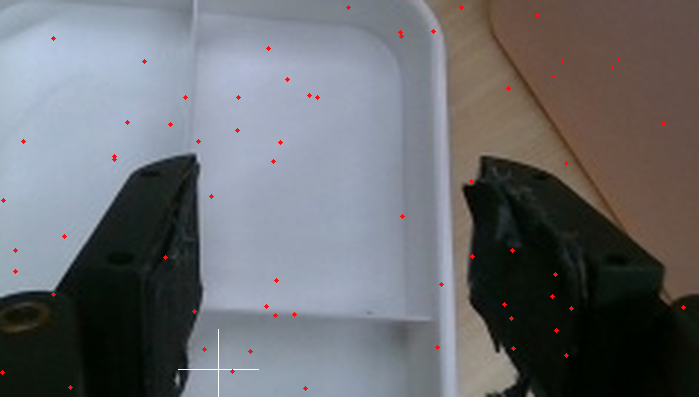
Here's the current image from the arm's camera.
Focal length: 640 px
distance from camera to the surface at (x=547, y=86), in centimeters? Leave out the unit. 22
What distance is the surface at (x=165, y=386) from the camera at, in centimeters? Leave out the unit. 8
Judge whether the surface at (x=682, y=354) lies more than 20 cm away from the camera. No.
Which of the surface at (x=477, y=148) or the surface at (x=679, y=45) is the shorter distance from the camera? surface at (x=679, y=45)
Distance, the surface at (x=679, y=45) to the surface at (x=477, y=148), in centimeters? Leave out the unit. 7
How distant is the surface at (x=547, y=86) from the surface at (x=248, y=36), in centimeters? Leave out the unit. 10
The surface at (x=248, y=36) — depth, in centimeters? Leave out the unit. 22
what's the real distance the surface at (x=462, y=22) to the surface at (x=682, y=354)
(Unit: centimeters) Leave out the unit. 19
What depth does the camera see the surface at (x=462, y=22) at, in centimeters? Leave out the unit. 24
